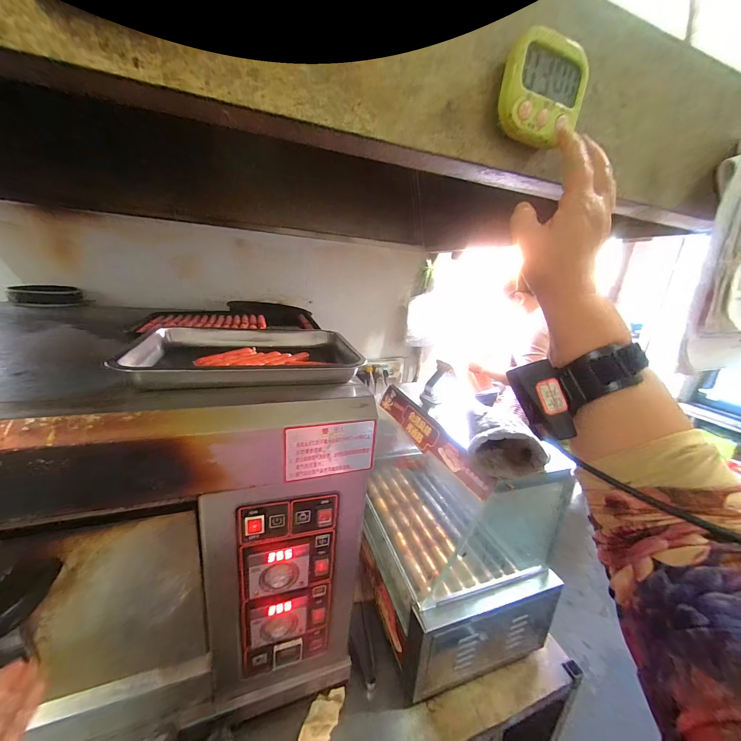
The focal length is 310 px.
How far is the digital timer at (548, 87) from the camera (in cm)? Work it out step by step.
Edges: (543, 26), (543, 148)
Physical size: about 10.6 cm
Size in the image = 148 - 26 = 122 px
Depth = focal length * physical size / size in the image = 310 * 10.6 / 122 = 26.9 cm
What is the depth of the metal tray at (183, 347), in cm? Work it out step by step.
Edges: (106, 362), (365, 360)
Physical size: about 46.7 cm
Size in the image = sqrt((365 - 106)^2 + (362 - 360)^2) = 259 px
Depth = focal length * physical size / size in the image = 310 * 46.7 / 259 = 55.9 cm
